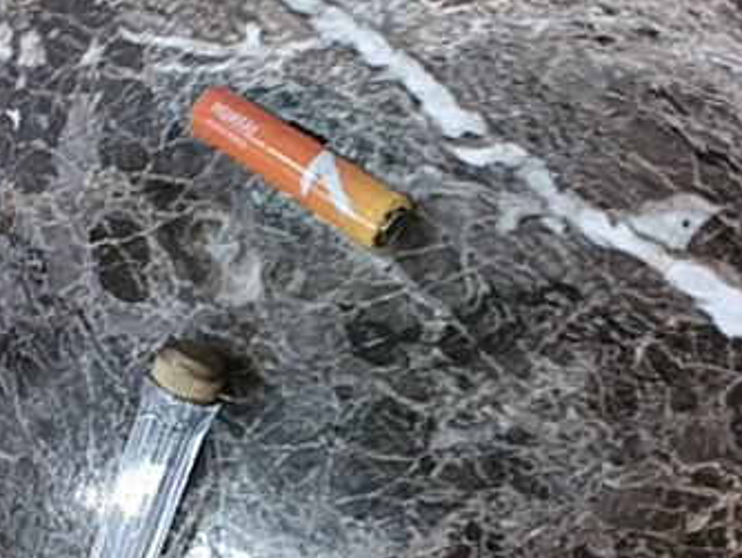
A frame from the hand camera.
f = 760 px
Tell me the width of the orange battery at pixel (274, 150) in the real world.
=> approx. 1.0 centimetres
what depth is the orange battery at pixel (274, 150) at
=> approx. 12.5 centimetres
